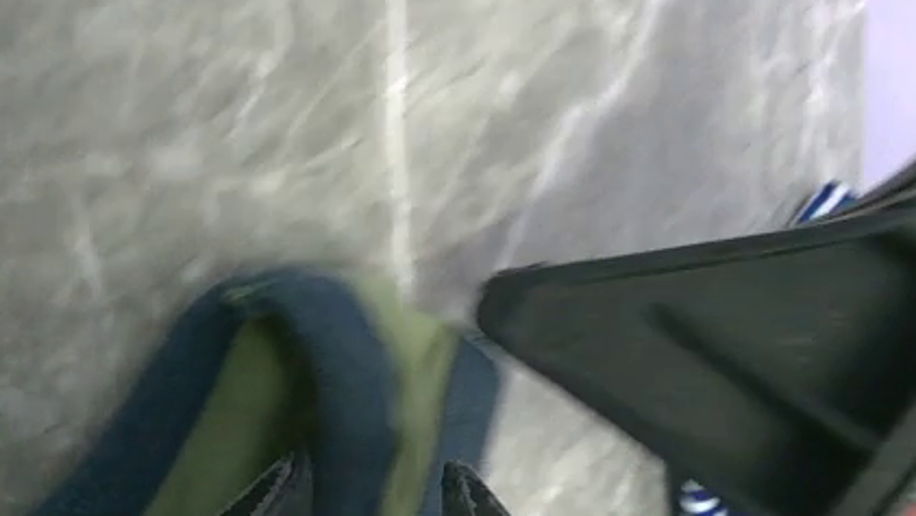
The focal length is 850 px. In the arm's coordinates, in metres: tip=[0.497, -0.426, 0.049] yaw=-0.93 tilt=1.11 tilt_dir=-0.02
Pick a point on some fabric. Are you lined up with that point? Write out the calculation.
Fabric: pixel (283, 360)
Going straight down, the gripper lands at: (327, 469)
Error right in the picture ≈ -0.002 m
Error up in the picture ≈ 0.020 m
Picture right, in the arm's axes = (cos(yaw), sin(yaw)) = (cos(-0.93), sin(-0.93)) = (0.598, -0.802)
Picture up, in the arm's axes = (-sin(yaw), cos(yaw)) = (0.802, 0.598)
Move = error right × picture right + error up × picture up = -0.002 × (0.598, -0.802) + 0.020 × (0.802, 0.598) = (0.015, 0.014) m
Target = tip + move = (0.497, -0.426) + (0.015, 0.014) = (0.512, -0.412) m
Length of the move = √(0.015² + 0.014²) = 0.021 m
Lined up (within 0.02 m)? 0.021 ≥ 0.02, so no
